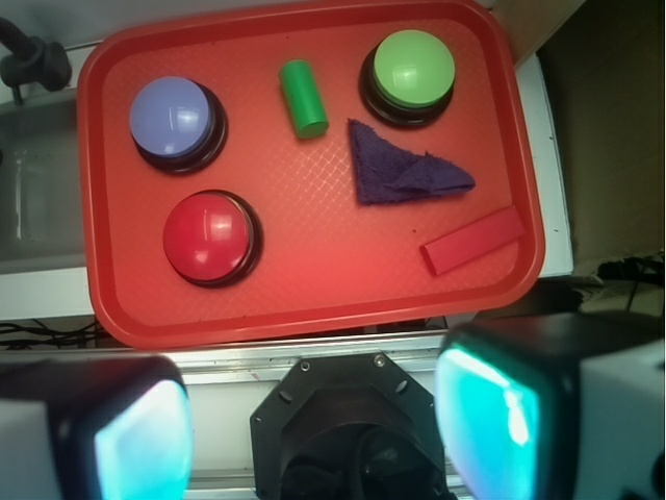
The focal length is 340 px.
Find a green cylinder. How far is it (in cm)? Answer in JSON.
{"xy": [304, 98], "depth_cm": 30.2}
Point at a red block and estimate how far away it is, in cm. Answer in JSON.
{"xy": [471, 240], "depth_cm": 30.2}
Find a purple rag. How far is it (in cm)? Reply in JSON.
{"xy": [394, 167], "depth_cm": 30.8}
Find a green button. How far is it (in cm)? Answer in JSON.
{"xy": [412, 72], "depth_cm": 29.7}
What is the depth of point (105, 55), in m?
0.322
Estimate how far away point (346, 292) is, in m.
0.313
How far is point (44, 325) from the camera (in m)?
0.328
